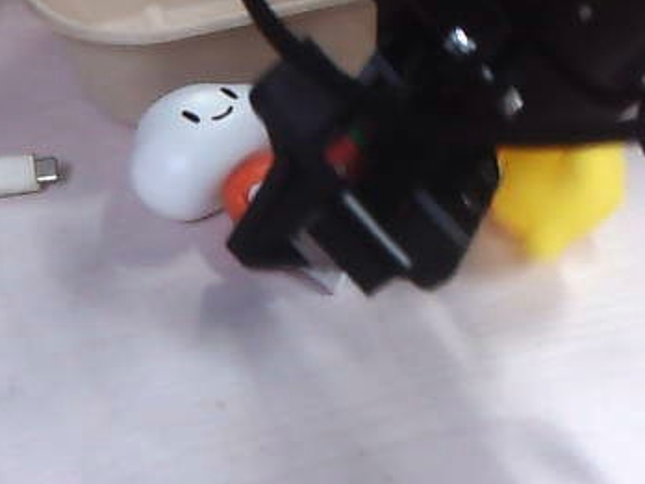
What's the depth of point 123,177 in this frame in inches? Number only.
Answer:
11.3
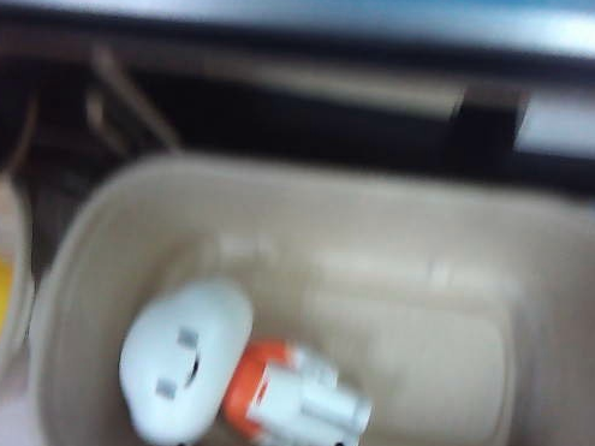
What's the depth of point 363,144 in this frame in inches? Number only.
Answer:
7.5
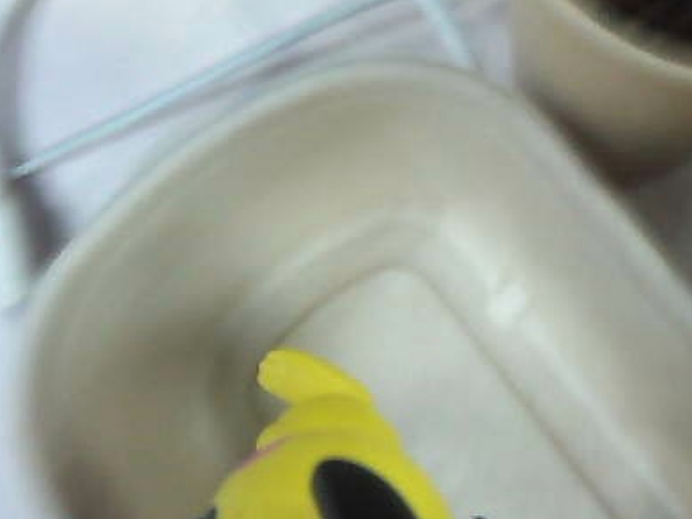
What's the depth of point 119,84 in this frame in inches? Number only.
Answer:
8.3
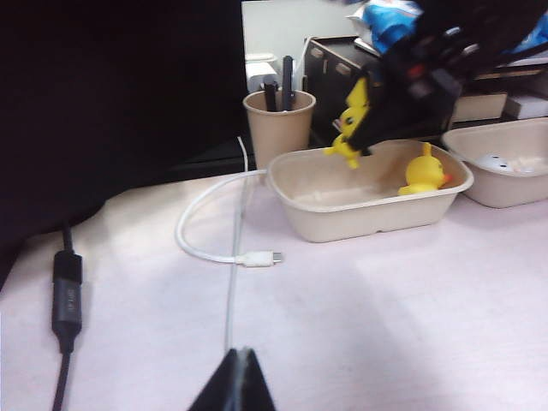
What's the depth of point 411,380 in this frame in inches? Number only.
Answer:
9.4
